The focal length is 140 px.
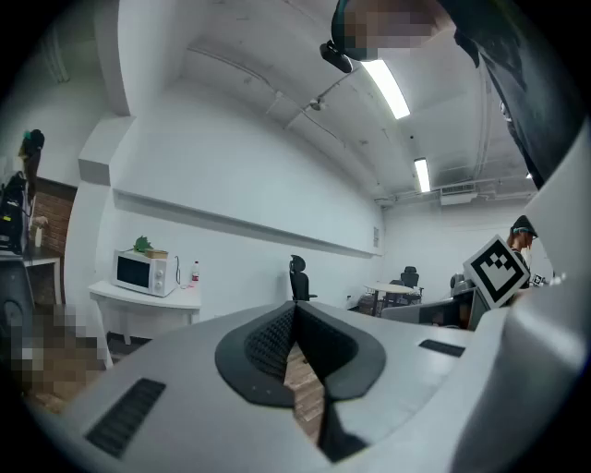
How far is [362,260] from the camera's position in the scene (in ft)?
10.830

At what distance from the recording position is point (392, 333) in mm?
53

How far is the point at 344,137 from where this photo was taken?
211.2 cm

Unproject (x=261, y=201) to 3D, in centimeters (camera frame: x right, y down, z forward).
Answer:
(-37.2, -39.1, 159.6)

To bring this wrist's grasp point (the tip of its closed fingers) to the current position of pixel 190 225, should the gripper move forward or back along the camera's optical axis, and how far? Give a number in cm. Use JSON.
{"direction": "forward", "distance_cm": 113.2}

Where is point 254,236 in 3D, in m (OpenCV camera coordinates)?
(-0.478, 0.013, 1.675)

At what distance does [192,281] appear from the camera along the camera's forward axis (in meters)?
1.190

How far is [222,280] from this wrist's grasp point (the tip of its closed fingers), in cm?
158.5

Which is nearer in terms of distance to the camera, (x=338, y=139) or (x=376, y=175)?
(x=338, y=139)

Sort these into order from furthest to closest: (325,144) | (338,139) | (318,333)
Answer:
(325,144) > (338,139) > (318,333)

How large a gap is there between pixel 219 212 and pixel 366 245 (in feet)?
10.602

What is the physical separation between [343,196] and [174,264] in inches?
110.94

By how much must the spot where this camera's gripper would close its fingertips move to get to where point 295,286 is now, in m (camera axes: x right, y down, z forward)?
(0.023, 0.585, 1.544)

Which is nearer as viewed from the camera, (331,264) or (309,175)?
(309,175)

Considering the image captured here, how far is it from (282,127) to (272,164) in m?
0.752

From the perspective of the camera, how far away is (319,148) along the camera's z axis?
7.601ft

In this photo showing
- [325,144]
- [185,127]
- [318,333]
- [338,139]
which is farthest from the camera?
[325,144]

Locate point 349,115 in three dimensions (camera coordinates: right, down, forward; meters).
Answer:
(0.862, -1.834, 1.676)

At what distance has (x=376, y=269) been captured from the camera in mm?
3895

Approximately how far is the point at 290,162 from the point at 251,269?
1573mm

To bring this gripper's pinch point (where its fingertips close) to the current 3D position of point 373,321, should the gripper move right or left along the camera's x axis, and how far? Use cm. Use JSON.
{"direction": "right", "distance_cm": 3.9}

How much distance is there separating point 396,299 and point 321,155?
3.398 metres

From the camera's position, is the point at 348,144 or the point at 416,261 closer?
the point at 348,144

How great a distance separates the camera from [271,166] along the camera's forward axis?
1.693m

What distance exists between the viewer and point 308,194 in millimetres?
2079

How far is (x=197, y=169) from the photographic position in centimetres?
116.0

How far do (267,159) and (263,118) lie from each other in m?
0.701
